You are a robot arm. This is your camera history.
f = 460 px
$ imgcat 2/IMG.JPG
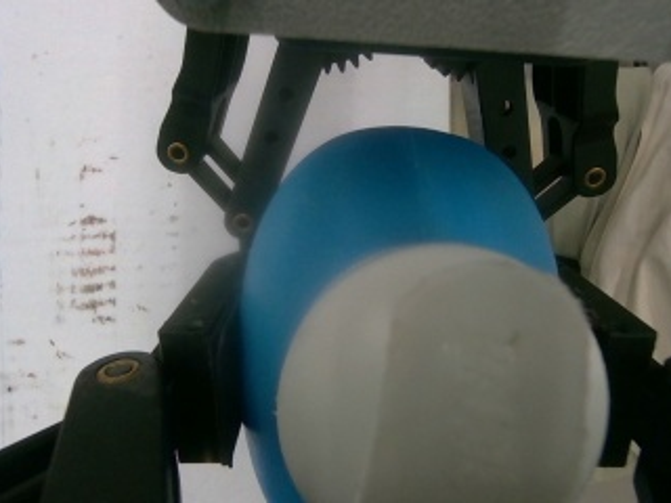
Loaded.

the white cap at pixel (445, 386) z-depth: 5.3cm
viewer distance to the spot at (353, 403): 5.4cm
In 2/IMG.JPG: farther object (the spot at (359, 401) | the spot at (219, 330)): the spot at (219, 330)
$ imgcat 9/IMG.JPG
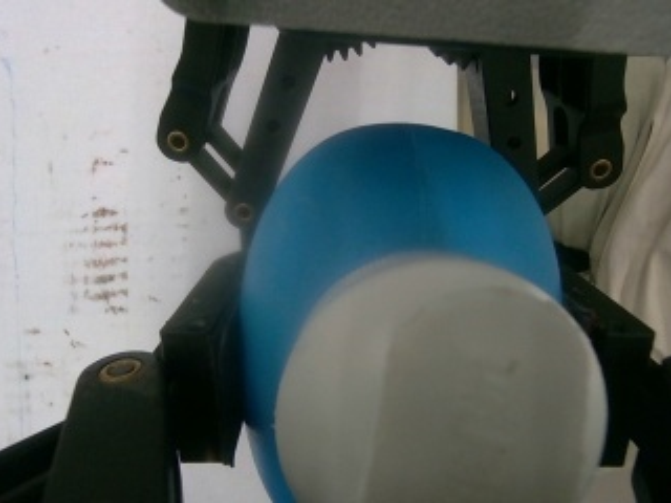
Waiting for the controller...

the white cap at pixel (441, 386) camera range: 5.4cm
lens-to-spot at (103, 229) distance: 30.8cm
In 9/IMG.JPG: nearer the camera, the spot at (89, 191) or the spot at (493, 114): the spot at (493, 114)
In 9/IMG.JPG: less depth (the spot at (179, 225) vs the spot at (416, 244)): the spot at (416, 244)
